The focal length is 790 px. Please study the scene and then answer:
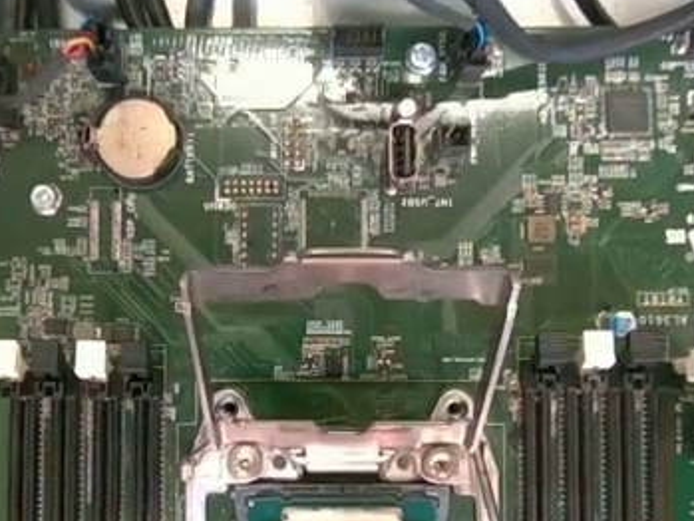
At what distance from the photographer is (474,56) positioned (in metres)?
0.188

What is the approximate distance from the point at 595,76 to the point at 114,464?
0.153m

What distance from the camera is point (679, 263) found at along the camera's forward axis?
0.653ft

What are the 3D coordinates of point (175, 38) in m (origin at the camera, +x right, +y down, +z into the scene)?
(-0.044, -0.056, 0.202)

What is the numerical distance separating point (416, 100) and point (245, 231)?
0.178ft

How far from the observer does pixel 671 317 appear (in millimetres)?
198

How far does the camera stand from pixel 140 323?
193mm

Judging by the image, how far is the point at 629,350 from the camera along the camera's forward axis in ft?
0.587

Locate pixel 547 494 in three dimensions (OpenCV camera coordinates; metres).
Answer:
(0.048, 0.056, 0.190)

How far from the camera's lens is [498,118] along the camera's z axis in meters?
0.202

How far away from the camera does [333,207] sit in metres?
0.198

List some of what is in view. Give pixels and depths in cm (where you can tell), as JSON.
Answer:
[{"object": "green motherboard", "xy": [631, 207], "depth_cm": 20.0}, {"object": "cpu cover", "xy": [352, 273]}]

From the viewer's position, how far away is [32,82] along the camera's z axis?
0.199 m

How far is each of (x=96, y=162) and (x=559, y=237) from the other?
117 mm

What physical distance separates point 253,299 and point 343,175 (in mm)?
38
